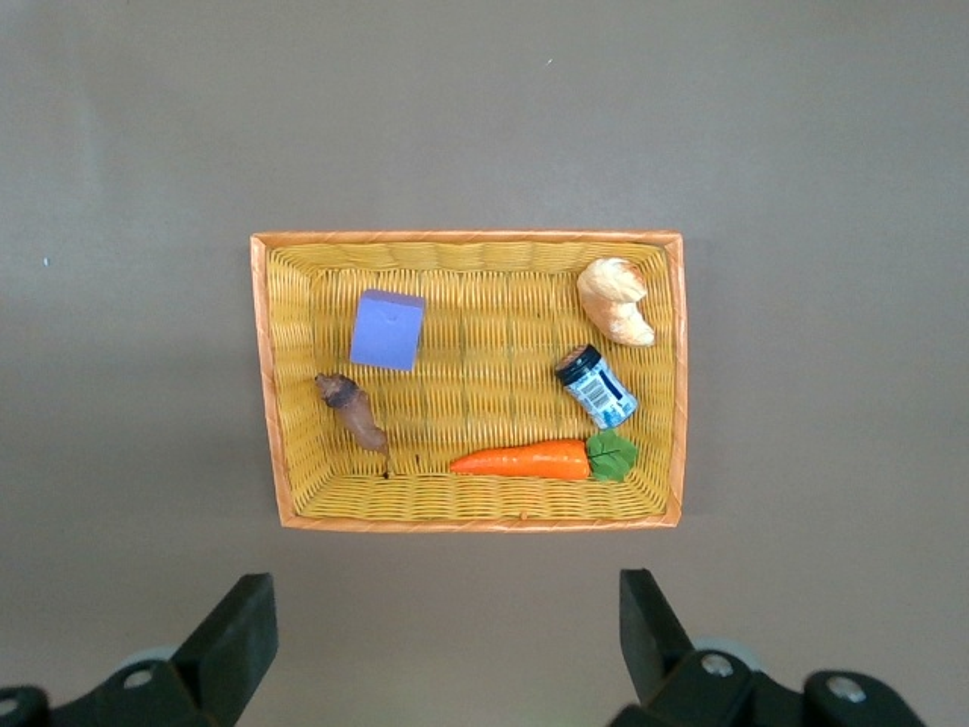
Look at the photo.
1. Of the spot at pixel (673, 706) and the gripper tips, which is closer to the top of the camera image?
the gripper tips
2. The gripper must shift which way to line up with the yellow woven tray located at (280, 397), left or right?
left
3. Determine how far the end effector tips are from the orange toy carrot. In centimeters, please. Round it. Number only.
44
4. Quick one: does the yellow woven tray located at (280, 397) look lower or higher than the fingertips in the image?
higher
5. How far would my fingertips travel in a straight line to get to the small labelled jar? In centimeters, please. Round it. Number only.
42
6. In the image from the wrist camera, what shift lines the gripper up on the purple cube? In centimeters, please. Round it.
8 left, 5 up
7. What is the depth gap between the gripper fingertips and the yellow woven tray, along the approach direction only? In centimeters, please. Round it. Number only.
39
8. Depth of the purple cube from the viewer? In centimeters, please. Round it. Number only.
54
